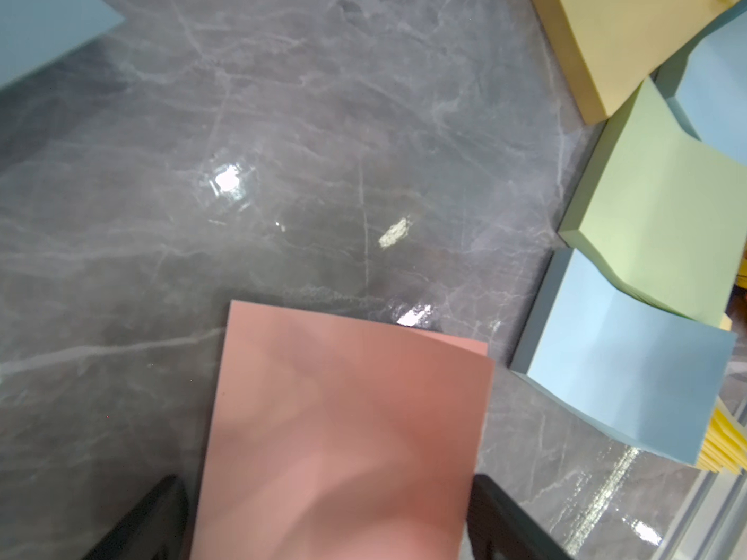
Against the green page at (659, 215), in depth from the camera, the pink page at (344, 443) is closer.
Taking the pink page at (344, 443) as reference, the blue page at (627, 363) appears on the right side in the photo.
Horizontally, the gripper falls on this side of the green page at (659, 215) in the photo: left
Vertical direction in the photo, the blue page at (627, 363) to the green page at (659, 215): up.
